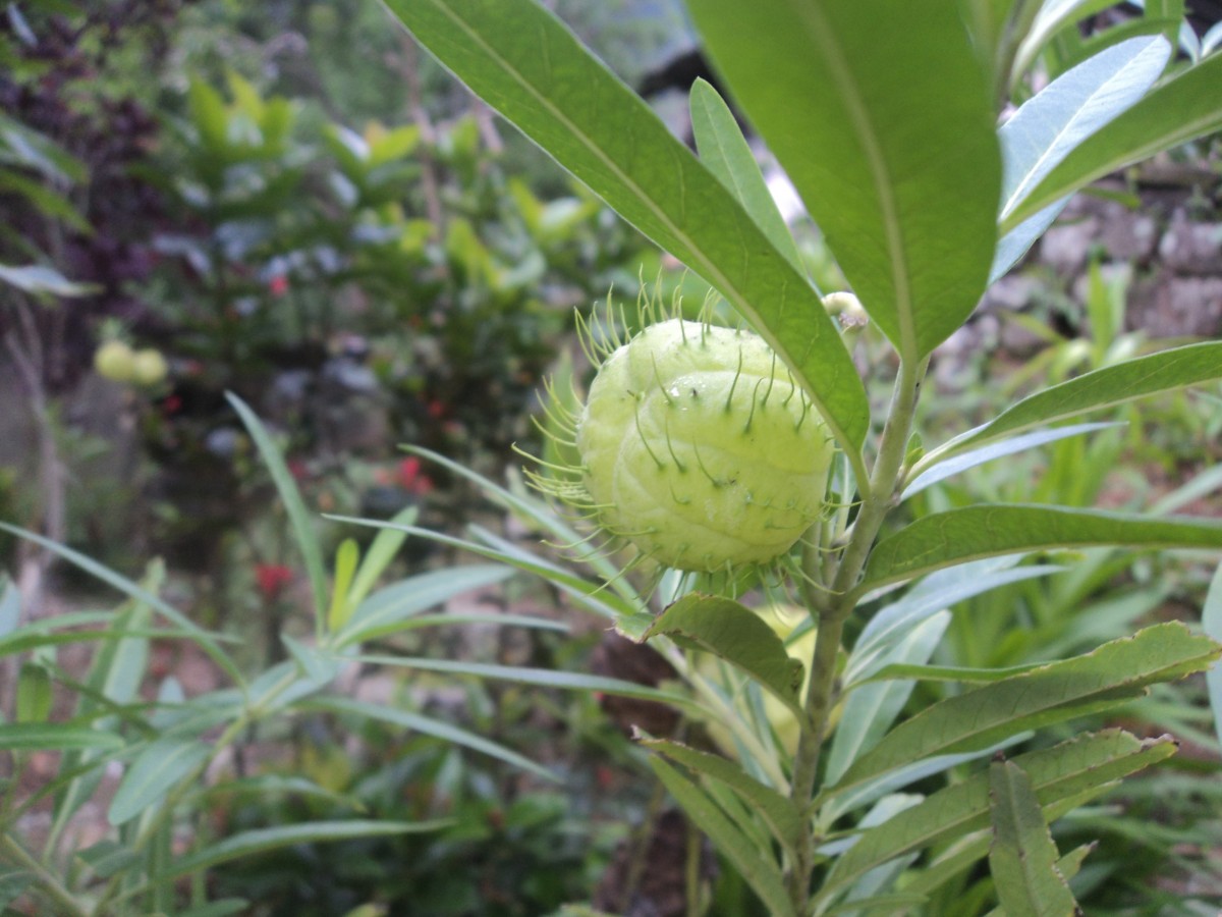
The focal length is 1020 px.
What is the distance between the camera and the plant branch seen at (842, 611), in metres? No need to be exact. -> 0.24 m.
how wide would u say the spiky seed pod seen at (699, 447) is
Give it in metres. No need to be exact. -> 0.06 m.
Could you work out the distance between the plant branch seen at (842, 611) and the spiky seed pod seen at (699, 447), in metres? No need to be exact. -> 0.05 m.
